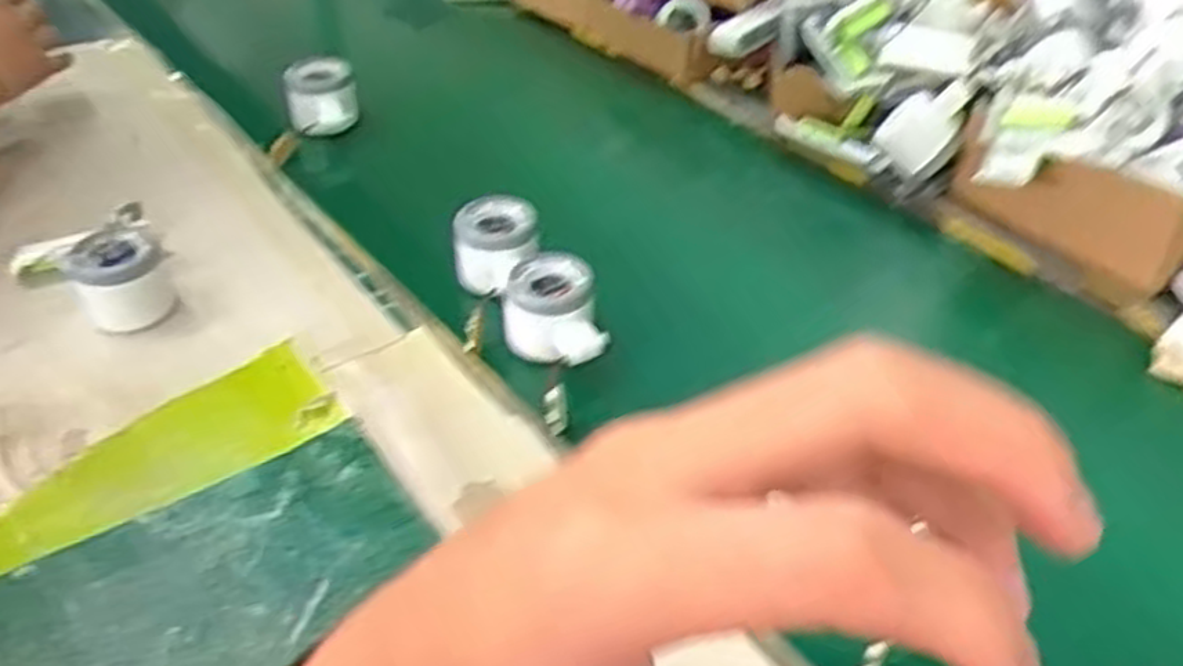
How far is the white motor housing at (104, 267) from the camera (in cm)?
72.7
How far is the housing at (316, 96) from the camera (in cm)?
91.8
